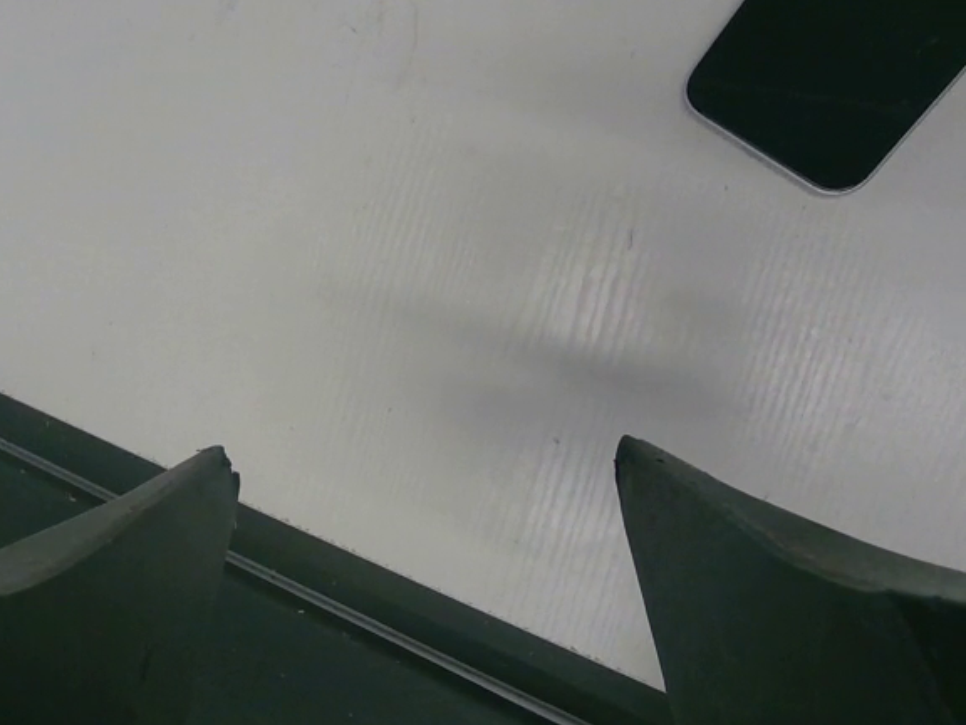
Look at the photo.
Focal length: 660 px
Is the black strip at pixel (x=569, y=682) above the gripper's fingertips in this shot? No.
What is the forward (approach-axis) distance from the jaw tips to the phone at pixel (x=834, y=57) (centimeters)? 13.6 cm forward.
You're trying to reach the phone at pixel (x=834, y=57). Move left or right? Pretty sure it's right.
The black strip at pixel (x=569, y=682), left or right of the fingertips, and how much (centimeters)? Maybe 5.9 cm to the right.
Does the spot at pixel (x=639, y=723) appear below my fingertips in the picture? Yes.
